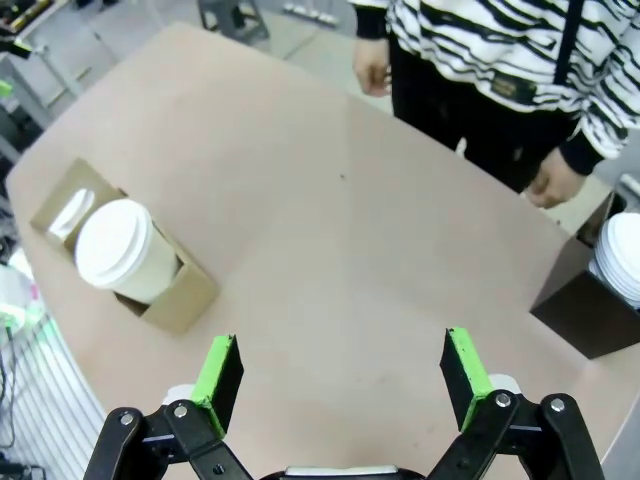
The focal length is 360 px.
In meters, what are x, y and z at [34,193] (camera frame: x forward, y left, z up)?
(0.598, 0.604, 0.116)

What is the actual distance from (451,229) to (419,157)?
0.393 feet

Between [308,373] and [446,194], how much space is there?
289 millimetres

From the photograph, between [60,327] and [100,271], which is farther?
[60,327]

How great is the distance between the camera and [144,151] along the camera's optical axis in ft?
1.904

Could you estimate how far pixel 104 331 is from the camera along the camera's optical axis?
450 millimetres

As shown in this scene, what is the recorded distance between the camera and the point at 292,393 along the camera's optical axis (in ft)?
1.276

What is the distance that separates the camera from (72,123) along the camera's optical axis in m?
0.669

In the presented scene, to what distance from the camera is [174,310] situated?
40.2 cm

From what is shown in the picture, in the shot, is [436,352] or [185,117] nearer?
[436,352]

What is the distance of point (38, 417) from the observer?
54.3 cm

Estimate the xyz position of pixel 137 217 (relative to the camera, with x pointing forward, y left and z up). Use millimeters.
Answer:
(360, 197, 33)

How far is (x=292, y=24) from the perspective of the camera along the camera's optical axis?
2191 mm

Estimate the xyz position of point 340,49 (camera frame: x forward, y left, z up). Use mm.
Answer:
(1991, -126, 1207)

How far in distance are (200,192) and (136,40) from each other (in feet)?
9.786

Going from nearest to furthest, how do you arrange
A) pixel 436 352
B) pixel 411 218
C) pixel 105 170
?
1. pixel 436 352
2. pixel 411 218
3. pixel 105 170

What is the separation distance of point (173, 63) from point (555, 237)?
794mm

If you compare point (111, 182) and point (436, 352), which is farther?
point (111, 182)

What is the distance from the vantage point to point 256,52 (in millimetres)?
651

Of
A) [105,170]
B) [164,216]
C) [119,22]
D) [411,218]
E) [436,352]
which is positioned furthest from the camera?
[119,22]

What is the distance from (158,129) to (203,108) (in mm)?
92

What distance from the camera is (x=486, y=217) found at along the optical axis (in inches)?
17.47

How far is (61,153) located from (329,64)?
66.33 inches
